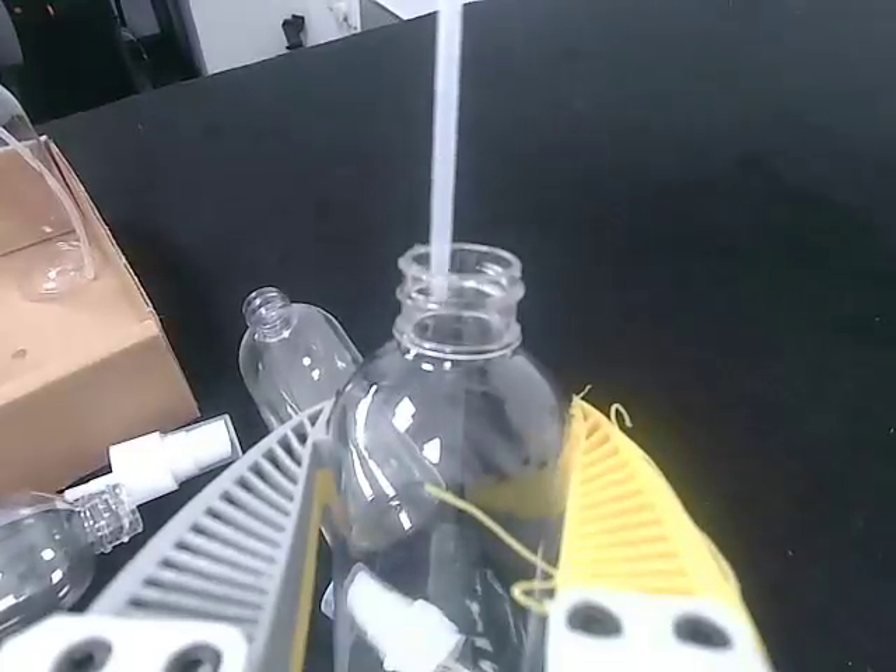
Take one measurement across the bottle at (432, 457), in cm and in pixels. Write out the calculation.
Real size ≈ 3.8 cm
Endpoints: (340, 457), (559, 457)
Size in pixels = 559 - 340 = 219 px
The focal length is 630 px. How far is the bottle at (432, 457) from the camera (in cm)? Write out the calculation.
Distance = focal length × real size / size in pixels = 630 × 3.8 / 219 = 10.9 cm
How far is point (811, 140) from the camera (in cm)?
40.1
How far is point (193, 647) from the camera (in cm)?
7.0
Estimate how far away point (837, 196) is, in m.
0.360
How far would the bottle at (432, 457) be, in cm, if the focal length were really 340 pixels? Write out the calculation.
Distance = focal length × real size / size in pixels = 340 × 3.8 / 219 = 5.9 cm
